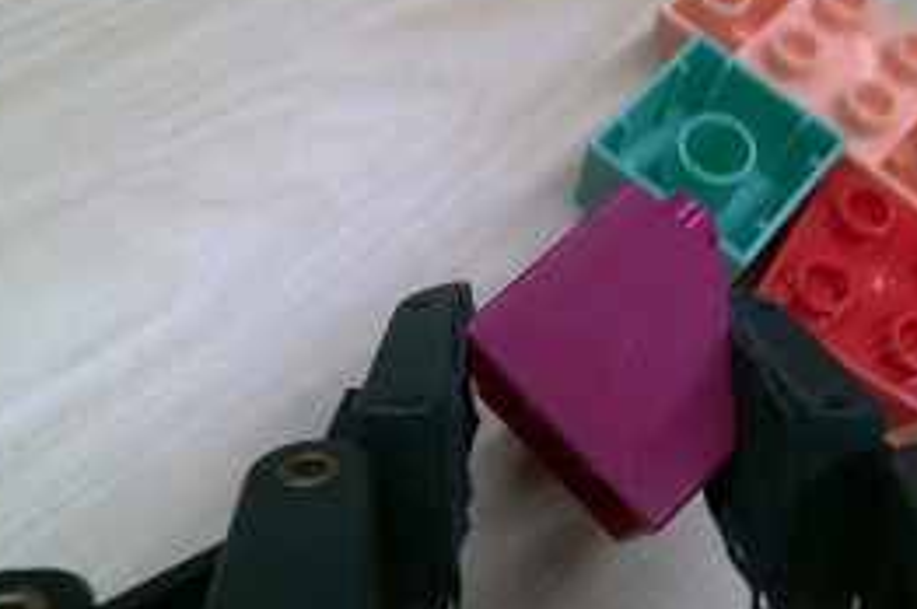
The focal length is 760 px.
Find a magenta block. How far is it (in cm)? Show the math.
Position in the image: (600, 358)
Endpoints: (547, 255), (729, 448)
Size in the image = √((729 - 547)² + (448 - 255)²) = 265 px
Actual size ≈ 3.2 cm
Distance = focal length × actual size / size in the image = 760 × 3.2 / 265 = 9.2 cm
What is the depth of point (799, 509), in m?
0.075
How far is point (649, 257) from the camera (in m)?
0.095
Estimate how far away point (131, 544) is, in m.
0.116
